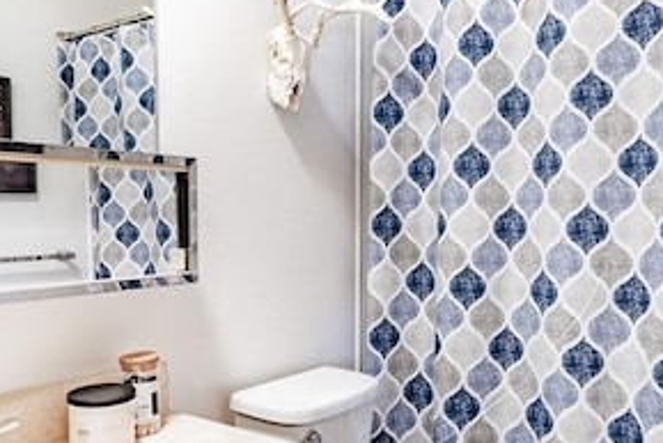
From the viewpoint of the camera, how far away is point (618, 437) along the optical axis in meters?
1.39

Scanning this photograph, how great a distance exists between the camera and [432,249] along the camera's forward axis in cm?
165

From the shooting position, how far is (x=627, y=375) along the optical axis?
1370mm

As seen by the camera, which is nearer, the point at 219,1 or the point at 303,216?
the point at 219,1

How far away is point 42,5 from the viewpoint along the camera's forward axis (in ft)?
3.34

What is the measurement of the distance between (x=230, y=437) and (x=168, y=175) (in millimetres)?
520

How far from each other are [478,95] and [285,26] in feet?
1.66

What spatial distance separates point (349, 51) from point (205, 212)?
73cm

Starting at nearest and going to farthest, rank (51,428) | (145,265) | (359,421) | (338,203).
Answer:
(51,428), (145,265), (359,421), (338,203)

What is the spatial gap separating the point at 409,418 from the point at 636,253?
2.42 ft

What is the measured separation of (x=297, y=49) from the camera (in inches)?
59.0

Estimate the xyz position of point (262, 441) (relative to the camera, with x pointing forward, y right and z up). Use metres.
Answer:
(1.05, -0.12, -0.38)

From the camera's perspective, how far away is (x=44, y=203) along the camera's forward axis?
1.04 metres

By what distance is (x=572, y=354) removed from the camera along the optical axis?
1.44 metres

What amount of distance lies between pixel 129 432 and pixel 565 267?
101cm

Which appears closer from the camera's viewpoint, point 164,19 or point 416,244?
point 164,19

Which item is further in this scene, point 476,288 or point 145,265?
point 476,288

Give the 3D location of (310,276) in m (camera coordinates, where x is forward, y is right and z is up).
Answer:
(1.64, -0.05, -0.15)

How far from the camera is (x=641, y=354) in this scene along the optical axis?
1.35 meters

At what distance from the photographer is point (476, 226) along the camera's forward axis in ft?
5.14

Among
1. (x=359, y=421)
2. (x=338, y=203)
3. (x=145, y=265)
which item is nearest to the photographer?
(x=145, y=265)

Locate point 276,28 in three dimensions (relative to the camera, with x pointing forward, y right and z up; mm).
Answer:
(1482, -128, 452)

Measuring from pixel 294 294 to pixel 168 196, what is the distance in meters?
0.47
